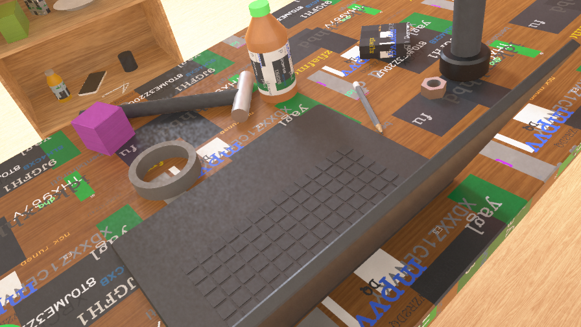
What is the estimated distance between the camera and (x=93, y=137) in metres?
0.683

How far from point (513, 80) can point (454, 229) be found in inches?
11.79

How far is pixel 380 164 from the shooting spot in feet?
1.847

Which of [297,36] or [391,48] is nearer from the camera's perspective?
[391,48]

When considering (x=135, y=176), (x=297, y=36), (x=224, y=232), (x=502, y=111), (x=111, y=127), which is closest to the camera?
(x=502, y=111)

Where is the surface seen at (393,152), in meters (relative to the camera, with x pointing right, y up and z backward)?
(0.133, 0.015, -0.575)

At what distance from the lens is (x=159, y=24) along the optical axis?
5.625 feet

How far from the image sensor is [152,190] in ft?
1.944

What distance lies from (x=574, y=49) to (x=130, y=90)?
158.9 centimetres

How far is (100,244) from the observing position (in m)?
0.565

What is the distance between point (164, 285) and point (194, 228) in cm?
7.9

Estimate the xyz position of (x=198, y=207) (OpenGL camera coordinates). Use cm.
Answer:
(-11.6, -5.6, -56.5)

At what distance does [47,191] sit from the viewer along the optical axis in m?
0.665

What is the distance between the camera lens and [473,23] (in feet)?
2.050

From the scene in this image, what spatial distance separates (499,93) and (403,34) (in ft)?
0.657

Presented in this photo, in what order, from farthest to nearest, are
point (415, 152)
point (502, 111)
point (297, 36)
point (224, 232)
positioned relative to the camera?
point (297, 36), point (415, 152), point (224, 232), point (502, 111)

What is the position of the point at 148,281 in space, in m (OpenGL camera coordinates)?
(-0.158, -0.130, -0.495)

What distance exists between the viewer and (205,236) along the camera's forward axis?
0.528 m

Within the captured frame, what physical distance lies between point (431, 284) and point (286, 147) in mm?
269

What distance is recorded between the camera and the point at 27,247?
23.03 inches

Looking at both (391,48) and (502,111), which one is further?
(391,48)

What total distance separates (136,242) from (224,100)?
0.284 metres
